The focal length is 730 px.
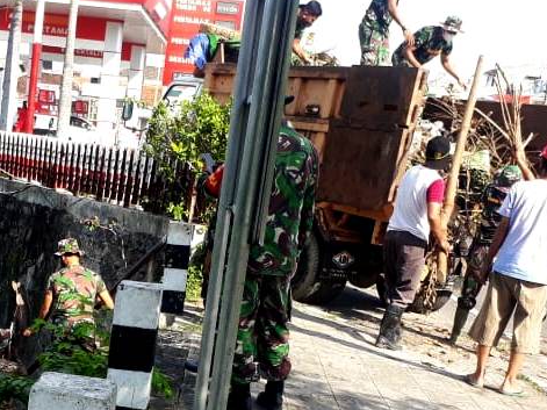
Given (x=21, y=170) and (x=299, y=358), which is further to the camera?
(x=21, y=170)

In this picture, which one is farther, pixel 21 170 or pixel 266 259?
pixel 21 170

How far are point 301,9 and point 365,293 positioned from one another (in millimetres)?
3674

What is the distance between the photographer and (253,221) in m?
2.33

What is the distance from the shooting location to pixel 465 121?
21.4 feet

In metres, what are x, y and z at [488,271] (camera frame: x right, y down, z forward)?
(1.55, 0.48, 5.21)

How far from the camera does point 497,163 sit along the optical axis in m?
7.25

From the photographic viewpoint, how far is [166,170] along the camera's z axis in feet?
24.4

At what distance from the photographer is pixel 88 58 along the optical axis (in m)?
29.4

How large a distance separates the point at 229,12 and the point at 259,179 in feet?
120

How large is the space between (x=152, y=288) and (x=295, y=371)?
6.67 ft

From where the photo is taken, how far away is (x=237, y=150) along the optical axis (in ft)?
8.74

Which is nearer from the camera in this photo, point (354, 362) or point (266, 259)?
point (266, 259)

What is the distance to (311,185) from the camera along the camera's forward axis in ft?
12.7

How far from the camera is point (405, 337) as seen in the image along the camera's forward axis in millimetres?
6730

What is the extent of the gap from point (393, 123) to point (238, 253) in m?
4.35

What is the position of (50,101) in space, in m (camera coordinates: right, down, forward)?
(-9.19, -4.27, 30.14)

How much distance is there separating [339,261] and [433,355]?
1437 millimetres

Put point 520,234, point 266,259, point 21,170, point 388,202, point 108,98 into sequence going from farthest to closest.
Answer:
1. point 108,98
2. point 21,170
3. point 388,202
4. point 520,234
5. point 266,259

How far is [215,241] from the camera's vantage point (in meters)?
2.67

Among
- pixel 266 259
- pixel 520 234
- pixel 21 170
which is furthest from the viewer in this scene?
pixel 21 170

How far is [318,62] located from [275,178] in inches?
180

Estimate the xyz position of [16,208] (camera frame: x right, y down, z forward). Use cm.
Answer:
(-330, 4, 945)
